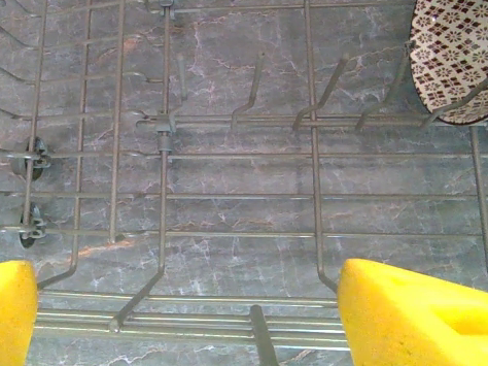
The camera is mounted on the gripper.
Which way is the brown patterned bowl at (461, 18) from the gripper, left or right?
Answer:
Right
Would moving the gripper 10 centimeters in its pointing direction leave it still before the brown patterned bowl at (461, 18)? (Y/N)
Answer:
Y
